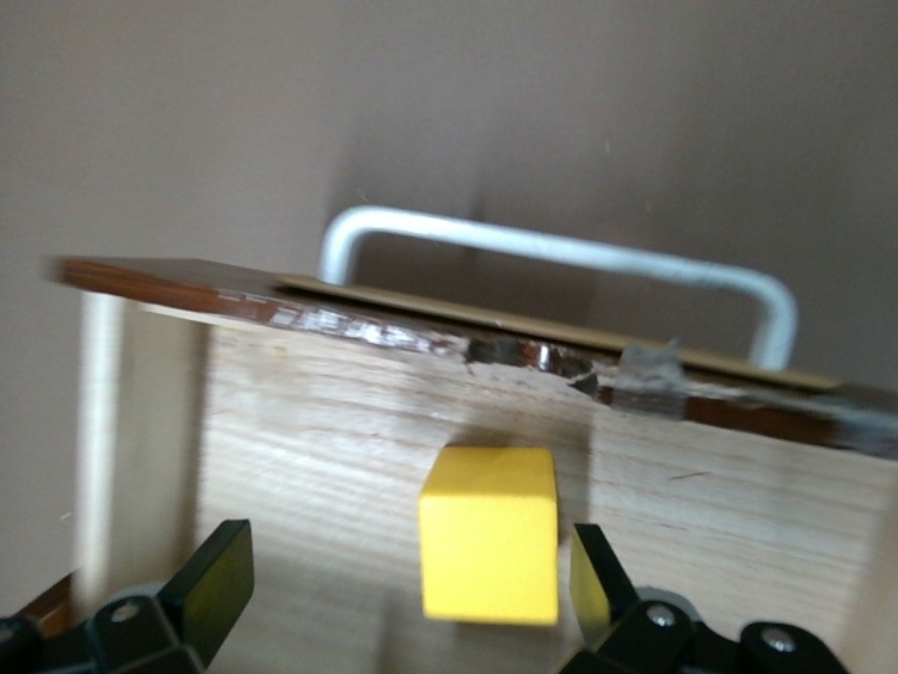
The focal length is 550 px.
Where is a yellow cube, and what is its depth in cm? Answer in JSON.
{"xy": [487, 501], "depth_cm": 19.2}
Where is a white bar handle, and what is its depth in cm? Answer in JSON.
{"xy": [775, 333], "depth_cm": 18.5}
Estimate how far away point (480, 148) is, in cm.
32.8
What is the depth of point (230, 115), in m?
0.350
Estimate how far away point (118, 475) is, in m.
0.221
